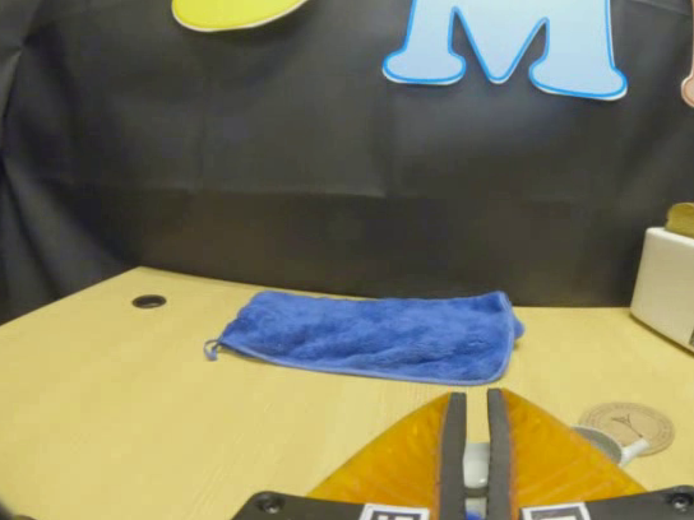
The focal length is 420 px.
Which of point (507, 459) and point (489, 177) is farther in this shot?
point (489, 177)

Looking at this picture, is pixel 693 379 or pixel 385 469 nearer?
pixel 385 469

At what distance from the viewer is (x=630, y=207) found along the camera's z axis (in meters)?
0.54

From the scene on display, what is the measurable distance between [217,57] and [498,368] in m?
0.70

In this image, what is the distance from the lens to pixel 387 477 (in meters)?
0.08

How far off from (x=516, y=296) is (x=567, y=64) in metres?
0.45

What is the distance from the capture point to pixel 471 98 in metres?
0.56

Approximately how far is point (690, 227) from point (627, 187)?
14.3cm

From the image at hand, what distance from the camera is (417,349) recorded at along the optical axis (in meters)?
0.47

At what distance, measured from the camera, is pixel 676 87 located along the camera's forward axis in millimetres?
458

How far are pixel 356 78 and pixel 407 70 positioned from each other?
8.3 cm

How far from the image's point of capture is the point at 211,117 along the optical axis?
25.26 inches

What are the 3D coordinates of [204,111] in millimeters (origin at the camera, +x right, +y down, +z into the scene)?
(-267, -276, 639)

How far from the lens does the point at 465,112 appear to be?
1.851 ft

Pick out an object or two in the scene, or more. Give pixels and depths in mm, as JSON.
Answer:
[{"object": "teapot lid", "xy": [476, 467], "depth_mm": 86}]

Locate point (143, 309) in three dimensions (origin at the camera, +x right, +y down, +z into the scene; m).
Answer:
(-0.341, 0.097, 0.602)

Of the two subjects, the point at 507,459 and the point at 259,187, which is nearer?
the point at 507,459

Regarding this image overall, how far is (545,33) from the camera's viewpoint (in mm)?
494
